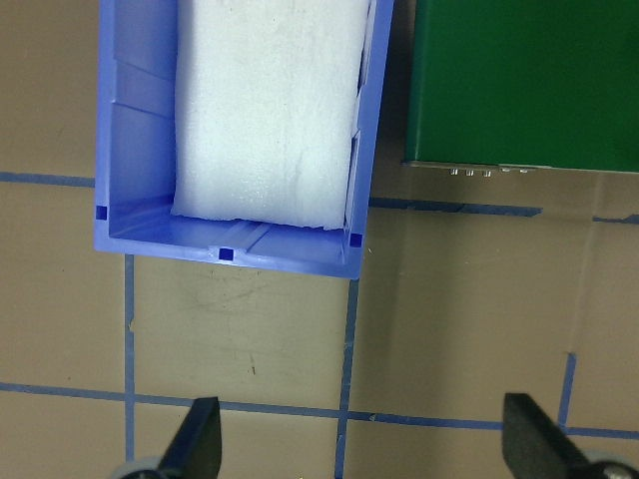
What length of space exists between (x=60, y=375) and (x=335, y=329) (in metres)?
0.313

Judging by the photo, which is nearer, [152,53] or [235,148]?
[152,53]

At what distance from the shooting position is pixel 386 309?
1.619 ft

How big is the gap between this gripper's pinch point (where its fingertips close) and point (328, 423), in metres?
0.387

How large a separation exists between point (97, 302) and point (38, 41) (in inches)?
10.66

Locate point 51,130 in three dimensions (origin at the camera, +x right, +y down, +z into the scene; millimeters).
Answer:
(-275, -113, 470)

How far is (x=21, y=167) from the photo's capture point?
0.478m

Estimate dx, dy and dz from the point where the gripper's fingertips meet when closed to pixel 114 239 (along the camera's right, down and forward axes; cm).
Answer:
(-16.9, -5.9, 18.9)

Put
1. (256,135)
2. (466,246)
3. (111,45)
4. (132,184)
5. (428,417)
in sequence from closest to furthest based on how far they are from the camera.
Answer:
1. (111,45)
2. (132,184)
3. (256,135)
4. (466,246)
5. (428,417)

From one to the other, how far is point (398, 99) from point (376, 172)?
0.074 metres

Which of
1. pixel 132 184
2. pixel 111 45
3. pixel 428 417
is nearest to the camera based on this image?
pixel 111 45

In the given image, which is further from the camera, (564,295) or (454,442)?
(454,442)

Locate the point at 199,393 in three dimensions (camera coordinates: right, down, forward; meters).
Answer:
(-0.137, 0.170, 0.516)

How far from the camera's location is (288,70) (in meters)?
0.420

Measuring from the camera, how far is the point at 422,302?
491mm

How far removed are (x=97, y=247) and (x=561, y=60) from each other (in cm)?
39.7

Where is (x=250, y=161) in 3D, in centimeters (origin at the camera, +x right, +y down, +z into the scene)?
(-6.8, -7.5, 43.5)

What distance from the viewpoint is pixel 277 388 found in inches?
20.17

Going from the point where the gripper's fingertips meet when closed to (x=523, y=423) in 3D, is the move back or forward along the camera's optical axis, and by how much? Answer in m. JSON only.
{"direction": "back", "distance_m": 0.031}

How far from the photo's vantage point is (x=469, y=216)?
473 mm

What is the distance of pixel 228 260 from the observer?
347mm

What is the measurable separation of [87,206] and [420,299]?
363 mm

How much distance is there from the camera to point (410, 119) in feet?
1.293

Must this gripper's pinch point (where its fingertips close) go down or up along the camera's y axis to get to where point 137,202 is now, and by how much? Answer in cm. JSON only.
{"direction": "up", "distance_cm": 9.0}

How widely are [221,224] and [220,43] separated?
0.537 feet

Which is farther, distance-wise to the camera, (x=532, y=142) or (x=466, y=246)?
(x=466, y=246)

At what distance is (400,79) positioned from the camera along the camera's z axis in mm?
452
